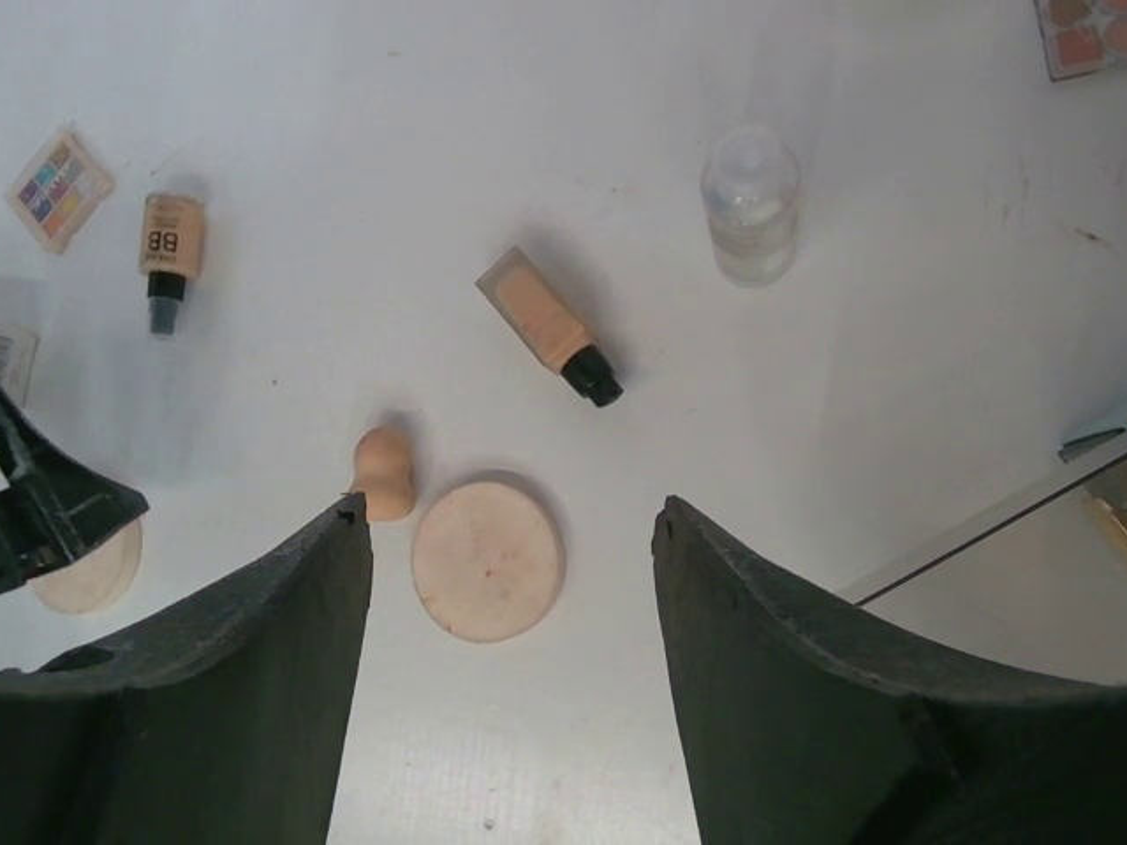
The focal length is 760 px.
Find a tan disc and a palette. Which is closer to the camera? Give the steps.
Tan disc: at (485, 553), depth ~ 42.0 cm
Palette: at (55, 194), depth ~ 57.2 cm
Compare the depths: 42.0 < 57.2
Answer: tan disc
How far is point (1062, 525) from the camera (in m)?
0.346
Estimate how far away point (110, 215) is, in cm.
55.3
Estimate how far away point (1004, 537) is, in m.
0.353
